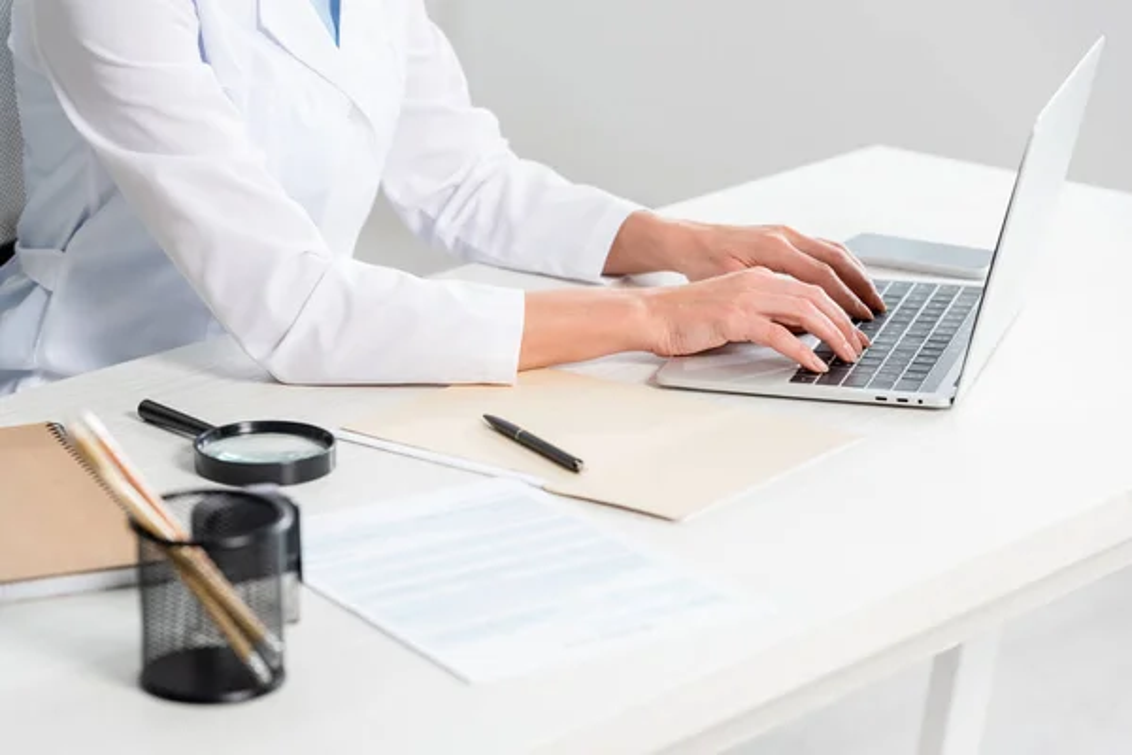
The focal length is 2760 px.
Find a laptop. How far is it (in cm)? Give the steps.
Location: (923, 310)
Edges: (663, 385), (1100, 53)
Apparent size = √((1100 - 663)² + (385 - 53)²) = 549 px
Actual size ≈ 36.3 cm
Distance from the camera = focal length × actual size / apparent size = 2760 × 36.3 / 549 = 182.5 cm
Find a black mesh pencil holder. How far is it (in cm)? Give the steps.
Location: (210, 616)
Edges: (200, 701), (231, 491)
Apparent size = √((231 - 200)² + (701 - 491)²) = 212 px
Actual size ≈ 10.4 cm
Distance from the camera = focal length × actual size / apparent size = 2760 × 10.4 / 212 = 135.4 cm
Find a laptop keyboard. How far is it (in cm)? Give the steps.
Location: (900, 338)
Edges: (791, 382), (980, 289)
Apparent size = √((980 - 791)² + (382 - 289)²) = 211 px
Actual size ≈ 14.4 cm
Distance from the camera = focal length × actual size / apparent size = 2760 × 14.4 / 211 = 188.4 cm
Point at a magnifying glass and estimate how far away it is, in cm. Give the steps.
Location: (249, 448)
Edges: (138, 416), (332, 465)
Apparent size = √((332 - 138)² + (465 - 416)²) = 200 px
Actual size ≈ 11.8 cm
Distance from the camera = focal length × actual size / apparent size = 2760 × 11.8 / 200 = 162.8 cm
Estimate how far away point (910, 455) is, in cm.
168.3
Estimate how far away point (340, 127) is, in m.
1.995
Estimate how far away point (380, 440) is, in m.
1.680
